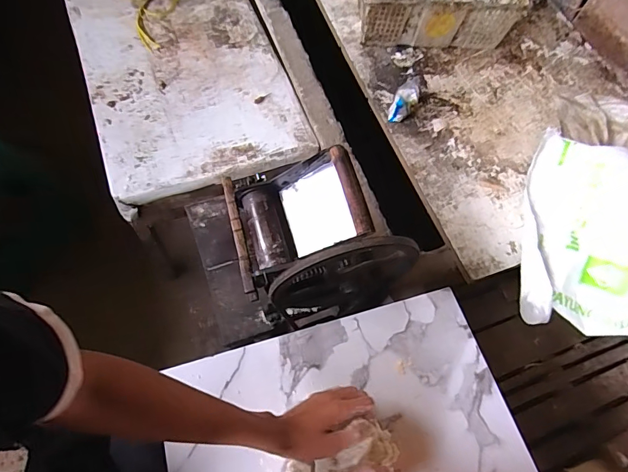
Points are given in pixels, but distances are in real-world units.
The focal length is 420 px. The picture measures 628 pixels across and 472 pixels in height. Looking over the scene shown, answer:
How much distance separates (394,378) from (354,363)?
0.06 meters

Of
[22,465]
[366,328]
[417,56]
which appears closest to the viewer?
[22,465]

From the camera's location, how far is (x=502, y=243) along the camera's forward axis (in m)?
0.99

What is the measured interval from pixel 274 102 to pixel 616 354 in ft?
3.71

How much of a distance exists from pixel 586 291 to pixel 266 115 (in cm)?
88.7

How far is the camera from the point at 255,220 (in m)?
0.73

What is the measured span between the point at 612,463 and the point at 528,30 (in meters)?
1.23

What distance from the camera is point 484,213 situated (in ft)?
3.39

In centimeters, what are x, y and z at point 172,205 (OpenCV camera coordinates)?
(-37.0, -8.0, 108.8)

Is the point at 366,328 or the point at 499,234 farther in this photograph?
the point at 499,234

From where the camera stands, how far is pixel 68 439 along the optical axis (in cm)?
45.5

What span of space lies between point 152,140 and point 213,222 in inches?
12.29

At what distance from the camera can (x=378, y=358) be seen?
2.146ft

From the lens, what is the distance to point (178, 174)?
1051 millimetres

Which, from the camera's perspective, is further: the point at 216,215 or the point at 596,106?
the point at 596,106

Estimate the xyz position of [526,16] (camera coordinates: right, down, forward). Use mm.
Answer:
(682, -703, 1341)

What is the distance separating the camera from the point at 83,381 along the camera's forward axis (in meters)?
0.36

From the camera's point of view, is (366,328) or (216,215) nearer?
(366,328)

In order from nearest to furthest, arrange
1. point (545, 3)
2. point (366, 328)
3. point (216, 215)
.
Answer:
1. point (366, 328)
2. point (216, 215)
3. point (545, 3)

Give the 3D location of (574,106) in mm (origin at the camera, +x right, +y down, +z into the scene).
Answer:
(731, -364, 1174)

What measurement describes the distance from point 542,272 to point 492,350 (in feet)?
0.86

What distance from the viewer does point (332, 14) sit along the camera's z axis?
131.4 centimetres

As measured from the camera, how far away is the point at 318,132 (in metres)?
1.14
